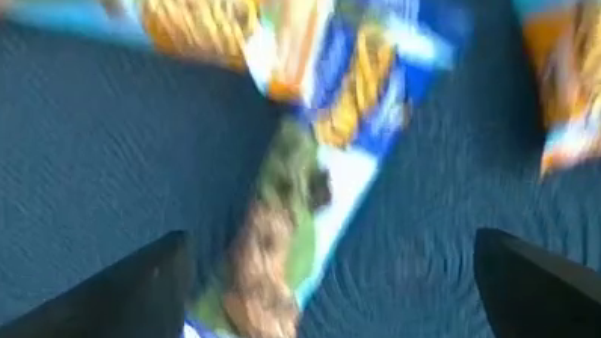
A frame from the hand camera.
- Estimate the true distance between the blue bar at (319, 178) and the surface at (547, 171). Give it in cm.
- 6.8 cm or so.
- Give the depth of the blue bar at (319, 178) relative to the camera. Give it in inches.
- That's 5.5 in.
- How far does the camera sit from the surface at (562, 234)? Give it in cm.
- About 15.1 cm from the camera.
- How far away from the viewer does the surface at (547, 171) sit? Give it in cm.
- It's 14.6 cm away.
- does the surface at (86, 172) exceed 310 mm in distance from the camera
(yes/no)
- No
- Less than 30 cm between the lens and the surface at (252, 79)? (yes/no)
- Yes
